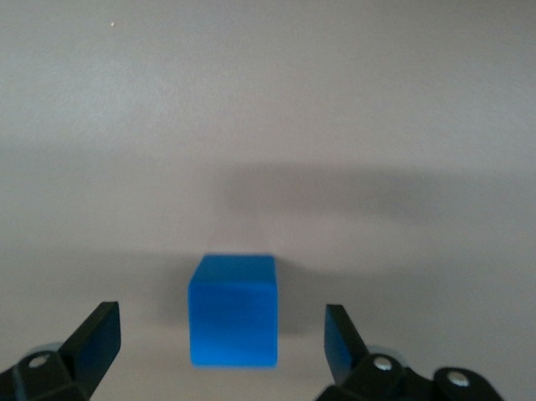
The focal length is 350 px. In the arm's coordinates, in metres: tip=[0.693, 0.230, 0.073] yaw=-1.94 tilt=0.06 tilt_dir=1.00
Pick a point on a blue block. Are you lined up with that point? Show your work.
Blue block: pixel (233, 323)
Spot straight below the gripper: (231, 291)
Offset right in the picture ≈ 0.001 m
Offset up in the picture ≈ -0.019 m
Picture right, in the arm's axes = (cos(yaw), sin(yaw)) = (cos(-1.94), sin(-1.94)) = (-0.361, -0.933)
Picture up, in the arm's axes = (-sin(yaw), cos(yaw)) = (0.933, -0.361)
Move = offset right · picture right + offset up · picture up = 0.001 · (-0.361, -0.933) + (-0.019) · (0.933, -0.361) = (-0.018, 0.006) m
Goal = tip + move = (0.693, 0.230) + (-0.018, 0.006) = (0.675, 0.236) m
Distance to move = √((-0.018)² + 0.006²) = 0.019 m
Lined up (within 0.02 m)? 0.019 < 0.02, so yes
